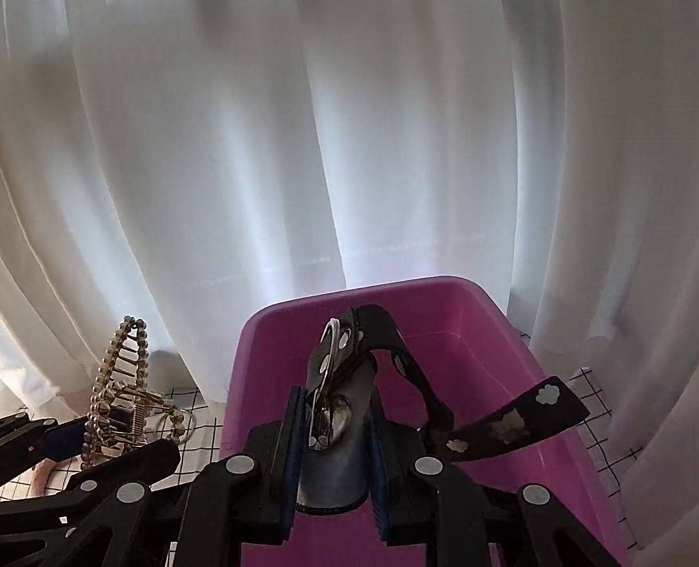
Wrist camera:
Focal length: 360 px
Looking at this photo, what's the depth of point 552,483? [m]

Looks like 0.212 metres.

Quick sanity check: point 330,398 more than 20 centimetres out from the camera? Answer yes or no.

No.

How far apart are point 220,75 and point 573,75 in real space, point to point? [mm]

Estimated: 339 millimetres.

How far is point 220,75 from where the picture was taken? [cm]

27.4 centimetres from the camera.

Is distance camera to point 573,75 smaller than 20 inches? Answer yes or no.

Yes.

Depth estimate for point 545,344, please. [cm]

41.6 centimetres from the camera.

